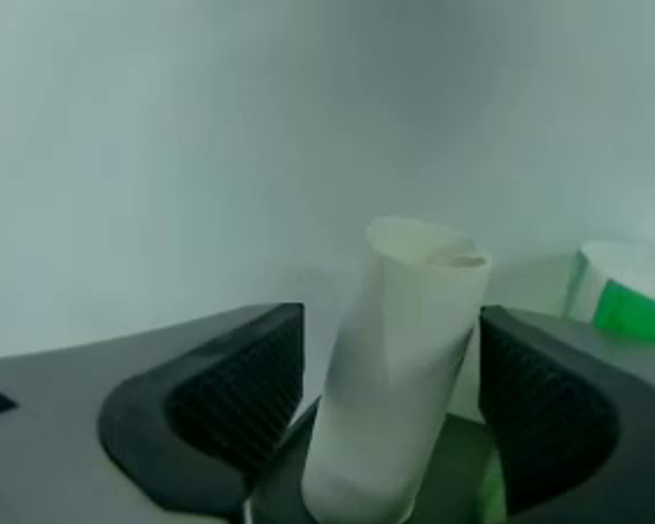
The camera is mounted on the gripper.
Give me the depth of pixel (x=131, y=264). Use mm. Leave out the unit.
289

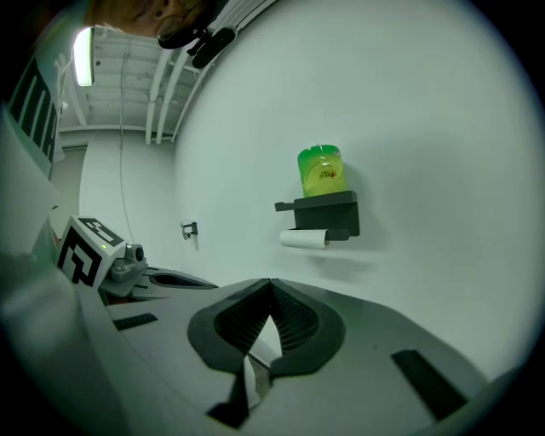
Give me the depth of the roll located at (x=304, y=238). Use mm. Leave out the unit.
252

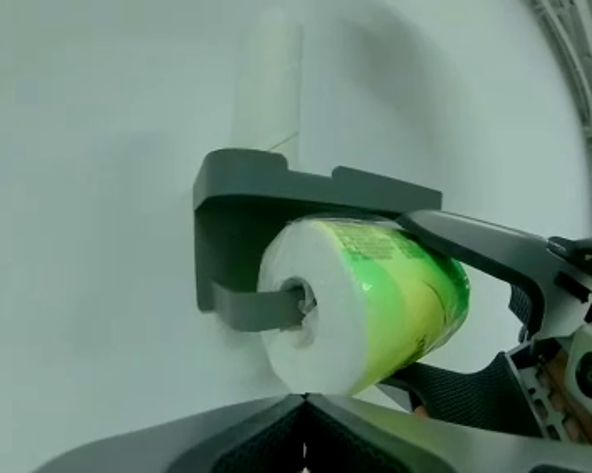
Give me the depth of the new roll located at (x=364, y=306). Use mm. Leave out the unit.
98

